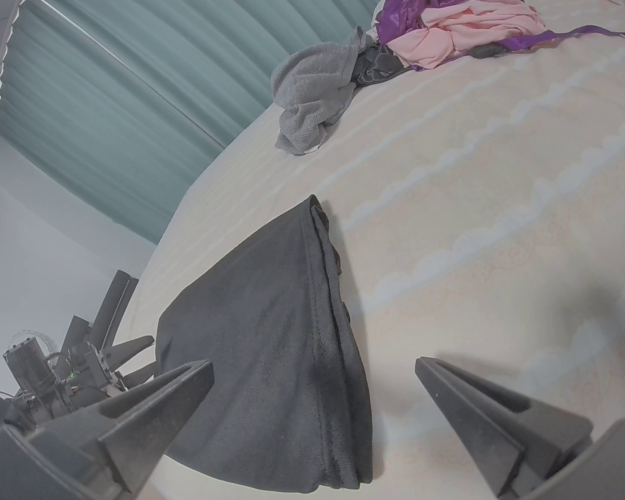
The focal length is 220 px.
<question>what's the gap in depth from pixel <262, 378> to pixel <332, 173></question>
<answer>Approximately 11.3 cm</answer>
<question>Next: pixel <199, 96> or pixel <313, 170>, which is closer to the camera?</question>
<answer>Pixel <313, 170></answer>
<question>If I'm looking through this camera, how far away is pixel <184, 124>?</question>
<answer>Approximately 133.8 cm</answer>
